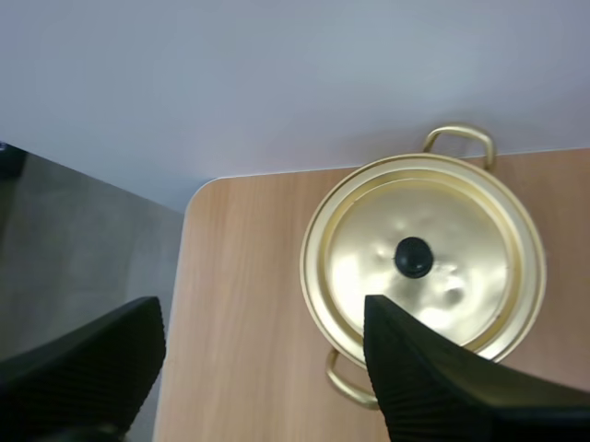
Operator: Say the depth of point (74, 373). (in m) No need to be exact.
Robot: It's 0.07 m away.
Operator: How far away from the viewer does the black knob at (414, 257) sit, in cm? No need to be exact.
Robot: 25 cm, roughly.
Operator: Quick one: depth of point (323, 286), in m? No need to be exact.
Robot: The depth is 0.29 m.
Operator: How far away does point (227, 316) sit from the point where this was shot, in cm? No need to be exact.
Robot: Roughly 39 cm.
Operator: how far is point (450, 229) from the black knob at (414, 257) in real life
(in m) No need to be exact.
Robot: Looks like 0.04 m.
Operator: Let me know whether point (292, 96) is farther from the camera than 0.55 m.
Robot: no
